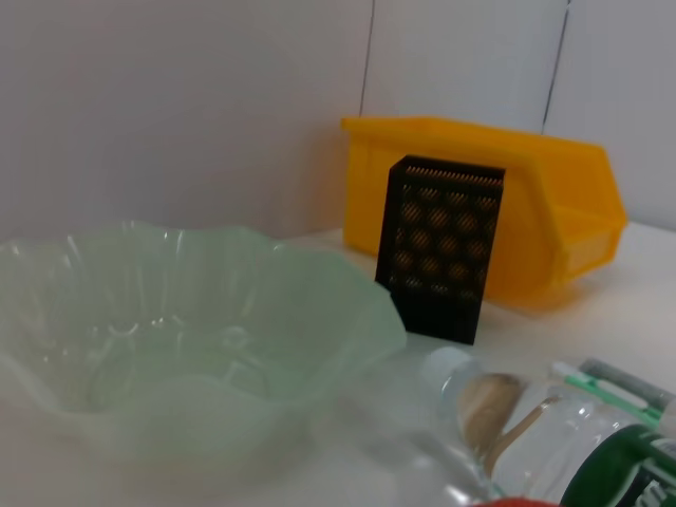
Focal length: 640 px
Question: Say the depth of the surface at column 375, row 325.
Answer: 13.3 in.

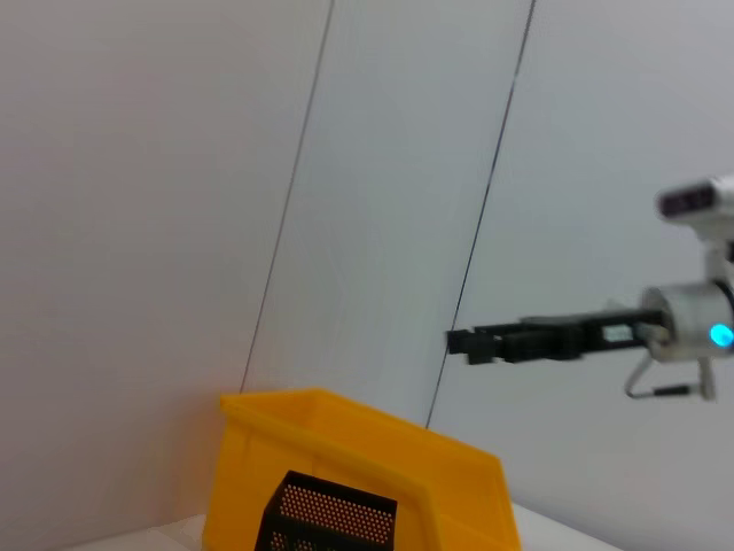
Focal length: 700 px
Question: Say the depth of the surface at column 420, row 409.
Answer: 36.2 in.

